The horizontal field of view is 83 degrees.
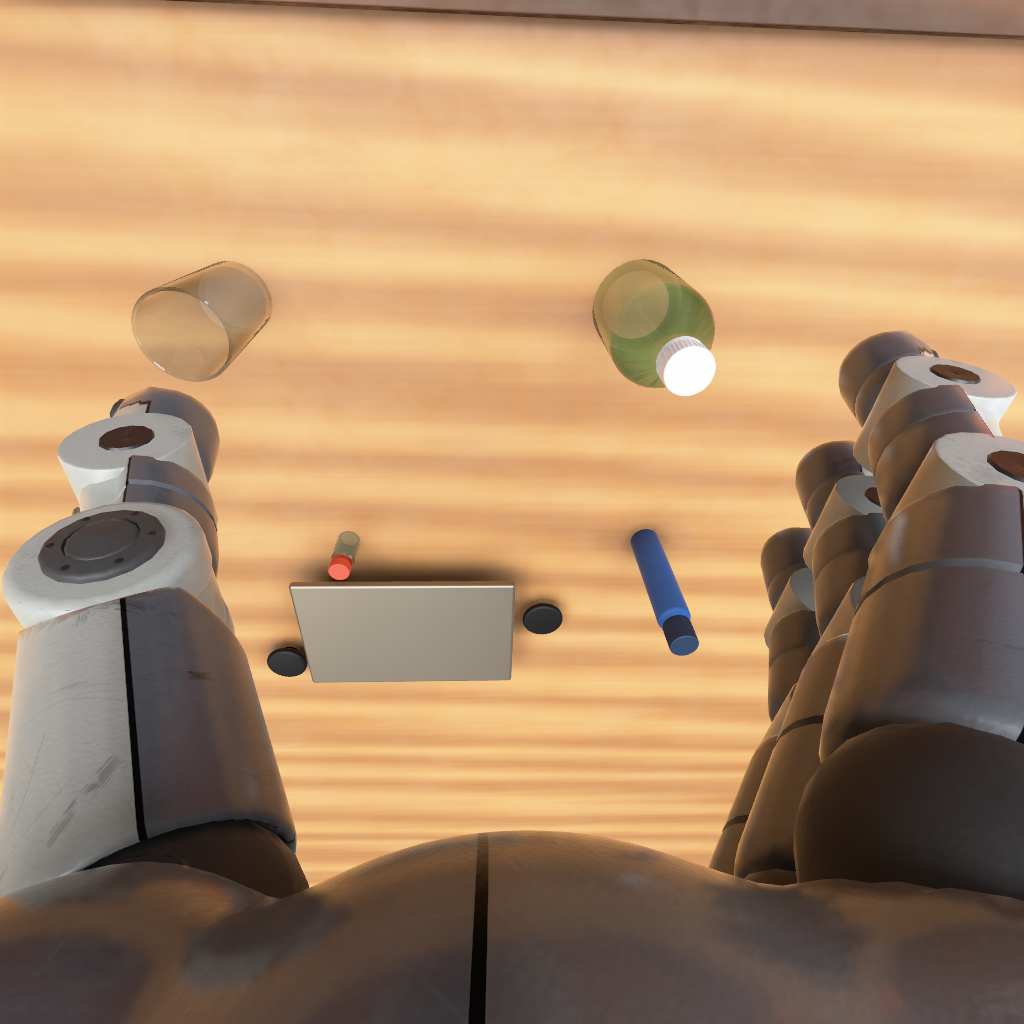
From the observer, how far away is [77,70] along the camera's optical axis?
0.325 metres

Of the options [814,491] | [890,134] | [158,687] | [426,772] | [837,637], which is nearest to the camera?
[158,687]

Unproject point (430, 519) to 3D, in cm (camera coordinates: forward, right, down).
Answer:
(50.9, -7.3, 0.7)

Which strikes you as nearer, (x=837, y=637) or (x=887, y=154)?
(x=837, y=637)

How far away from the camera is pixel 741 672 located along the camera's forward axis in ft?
2.115

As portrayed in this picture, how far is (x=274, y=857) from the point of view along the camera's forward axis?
0.065 meters

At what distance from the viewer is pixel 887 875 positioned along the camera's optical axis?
0.135 feet

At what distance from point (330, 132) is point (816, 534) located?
362 millimetres

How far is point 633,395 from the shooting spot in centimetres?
45.0

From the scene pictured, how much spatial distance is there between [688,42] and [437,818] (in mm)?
863

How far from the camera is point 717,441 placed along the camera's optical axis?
47.6 centimetres

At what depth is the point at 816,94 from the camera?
0.345 m

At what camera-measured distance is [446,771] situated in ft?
2.402

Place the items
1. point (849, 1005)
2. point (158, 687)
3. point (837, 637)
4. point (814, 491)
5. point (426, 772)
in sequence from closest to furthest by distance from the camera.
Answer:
point (849, 1005) → point (158, 687) → point (837, 637) → point (814, 491) → point (426, 772)

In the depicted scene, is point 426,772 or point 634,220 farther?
point 426,772

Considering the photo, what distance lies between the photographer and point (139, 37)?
31.8 cm

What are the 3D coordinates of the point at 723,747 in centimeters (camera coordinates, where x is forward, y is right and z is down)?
(72.6, 26.9, 29.9)

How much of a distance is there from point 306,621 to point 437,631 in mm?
120

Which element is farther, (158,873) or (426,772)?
(426,772)

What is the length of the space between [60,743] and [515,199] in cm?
38.4

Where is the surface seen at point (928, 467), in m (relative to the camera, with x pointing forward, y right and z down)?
(0.086, 0.062, -0.007)

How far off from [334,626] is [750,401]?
0.411 metres

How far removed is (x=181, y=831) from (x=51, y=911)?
26 mm
